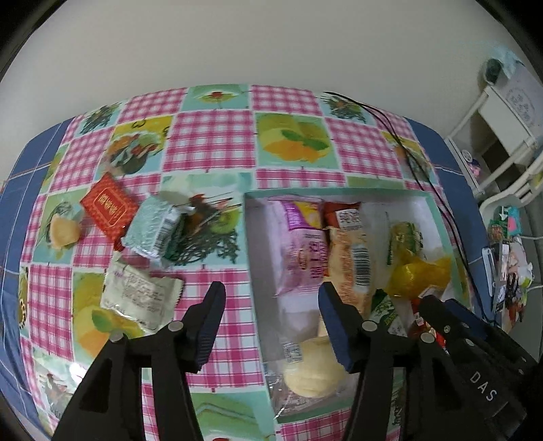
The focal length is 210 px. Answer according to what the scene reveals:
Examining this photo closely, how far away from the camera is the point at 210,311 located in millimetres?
83

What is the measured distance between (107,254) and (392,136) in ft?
1.68

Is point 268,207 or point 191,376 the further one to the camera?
point 268,207

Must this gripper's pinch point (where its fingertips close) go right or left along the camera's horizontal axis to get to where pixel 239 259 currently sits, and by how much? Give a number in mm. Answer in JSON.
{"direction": "left", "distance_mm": 32}

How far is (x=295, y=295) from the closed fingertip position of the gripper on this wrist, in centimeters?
8.2

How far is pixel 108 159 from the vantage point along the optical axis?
0.760 feet

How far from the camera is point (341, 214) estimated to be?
21.9 centimetres

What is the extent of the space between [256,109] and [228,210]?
19.0 cm

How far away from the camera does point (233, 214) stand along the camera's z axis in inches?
9.12

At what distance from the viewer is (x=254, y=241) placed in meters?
0.22

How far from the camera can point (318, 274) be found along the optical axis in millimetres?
181

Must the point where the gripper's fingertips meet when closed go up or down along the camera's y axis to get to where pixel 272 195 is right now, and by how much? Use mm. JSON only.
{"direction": "up", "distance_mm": 74}

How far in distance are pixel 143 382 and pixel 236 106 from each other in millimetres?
403

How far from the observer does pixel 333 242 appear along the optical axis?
6.72 inches

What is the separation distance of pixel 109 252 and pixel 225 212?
152mm

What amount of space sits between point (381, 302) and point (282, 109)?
1.049 feet

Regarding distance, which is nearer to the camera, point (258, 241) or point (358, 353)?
point (358, 353)

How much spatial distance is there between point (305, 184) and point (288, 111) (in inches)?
5.86

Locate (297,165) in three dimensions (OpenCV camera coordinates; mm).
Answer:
(36, -91, 267)

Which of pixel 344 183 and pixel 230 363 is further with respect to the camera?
pixel 344 183

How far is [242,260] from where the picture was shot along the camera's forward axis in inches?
8.39

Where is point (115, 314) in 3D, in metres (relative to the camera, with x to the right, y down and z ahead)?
(-0.168, 0.088, 0.168)

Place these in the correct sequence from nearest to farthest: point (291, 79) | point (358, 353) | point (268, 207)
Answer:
point (358, 353), point (268, 207), point (291, 79)

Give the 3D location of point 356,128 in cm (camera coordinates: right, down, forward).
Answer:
(15.6, -19.1, 32.2)

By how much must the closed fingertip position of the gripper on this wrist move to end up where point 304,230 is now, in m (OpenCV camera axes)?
(0.032, -0.037, 0.058)

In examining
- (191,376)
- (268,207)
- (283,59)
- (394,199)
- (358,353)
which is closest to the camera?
(358,353)

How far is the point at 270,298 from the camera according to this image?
7.83 inches
